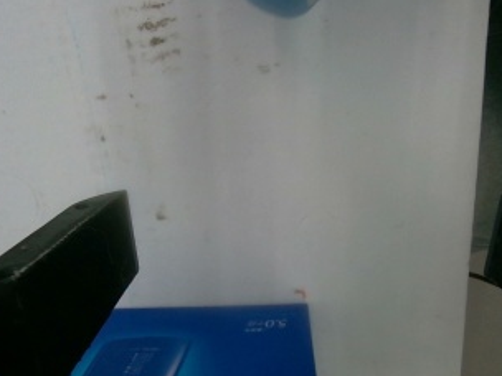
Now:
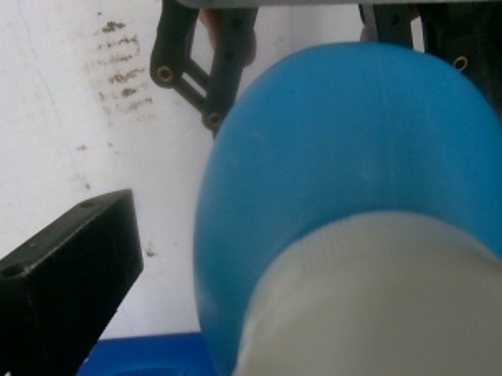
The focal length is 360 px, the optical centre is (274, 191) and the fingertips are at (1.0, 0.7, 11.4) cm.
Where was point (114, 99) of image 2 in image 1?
[141, 48]
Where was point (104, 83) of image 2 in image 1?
[133, 30]
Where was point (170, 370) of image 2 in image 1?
[174, 340]
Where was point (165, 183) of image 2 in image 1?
[185, 141]
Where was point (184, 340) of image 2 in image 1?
[191, 314]
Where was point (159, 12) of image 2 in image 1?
out of view
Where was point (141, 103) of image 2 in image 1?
[168, 53]
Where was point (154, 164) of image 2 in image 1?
[175, 119]
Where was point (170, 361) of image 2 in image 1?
[174, 332]
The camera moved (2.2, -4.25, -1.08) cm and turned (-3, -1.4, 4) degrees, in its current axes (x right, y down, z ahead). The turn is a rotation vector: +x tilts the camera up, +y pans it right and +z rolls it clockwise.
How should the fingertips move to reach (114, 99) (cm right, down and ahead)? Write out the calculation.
Match in image 1: (141, 48)
Lens distortion: small
Without the rotation = (141, 48) rotated by (3, 1.4, -4) degrees = (138, 37)
Parallax in y = 37 − 99 = -62 px
Pixels from centre = 37 − 191 = -154 px
Depth = (focal length × move down − pixels from centre × move ahead) / parallax = (360 × (-4.25) − (-154) × (-1.08)) / (-62) = (-1530 − 166.32) / (-62) = -1696.32 / (-62) = 27.4 cm
Right of the camera ≈ -12.3 cm
Down from the camera ≈ -7.1 cm
From the fingertips = (right, down, depth) − fingertips = (-12.3, -7.1, 27.4) − (1.0, 0.7, 11.4) = (-13.3, -7.8, 16.0) cm
Is that point where the fingertips would close? no
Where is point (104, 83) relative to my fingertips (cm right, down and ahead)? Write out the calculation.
Match in image 1: (133, 30)
Lens distortion: small
Without the rotation = (133, 30) rotated by (3, 1.4, -4) degrees = (128, 19)
Parallax in y = 19 − 83 = -64 px
Pixels from centre = 19 − 191 = -172 px
Depth = (focal length × move down − pixels from centre × move ahead) / parallax = (360 × (-4.25) − (-172) × (-1.08)) / (-64) = (-1530 − 185.76) / (-64) = -1715.76 / (-64) = 26.8 cm
Right of the camera ≈ -12.8 cm
Down from the camera ≈ -8.2 cm
From the fingertips = (right, down, depth) − fingertips = (-12.8, -8.2, 26.8) − (1.0, 0.7, 11.4) = (-13.8, -8.9, 15.4) cm
Is that point where the fingertips would close? no
